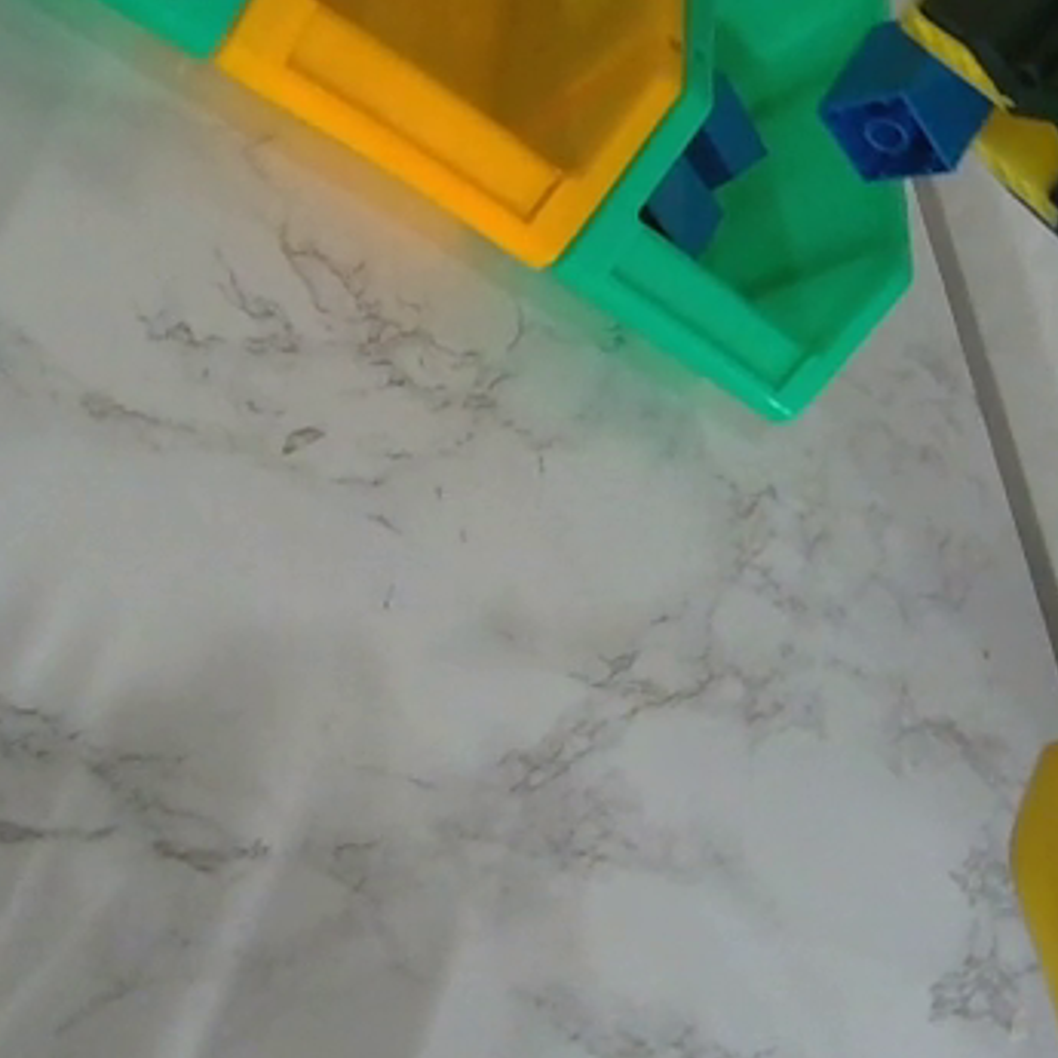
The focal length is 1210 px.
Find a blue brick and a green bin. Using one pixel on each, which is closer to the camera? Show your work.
Blue brick: at (900, 111), depth ~ 34.0 cm
Green bin: at (805, 271), depth ~ 44.1 cm
Compare the depths: 34.0 < 44.1
Closer to the camera: blue brick
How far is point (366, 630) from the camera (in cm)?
32.1
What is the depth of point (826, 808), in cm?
42.3
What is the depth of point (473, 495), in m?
0.36
